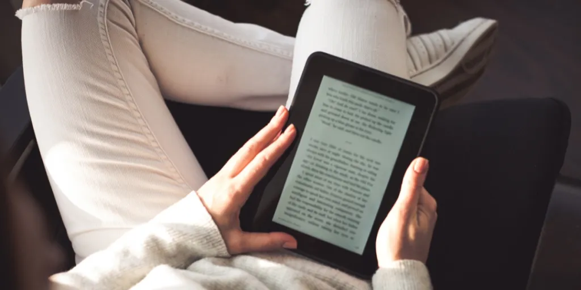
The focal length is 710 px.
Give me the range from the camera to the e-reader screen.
I'd estimate 26.4 inches.
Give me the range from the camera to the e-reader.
I'd estimate 26.4 inches.
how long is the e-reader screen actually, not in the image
Probably 5.8 inches.
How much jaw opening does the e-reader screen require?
I'd say 3.6 inches.
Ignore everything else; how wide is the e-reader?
4.2 inches wide.
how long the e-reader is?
I'd put the e-reader at 7.4 inches.
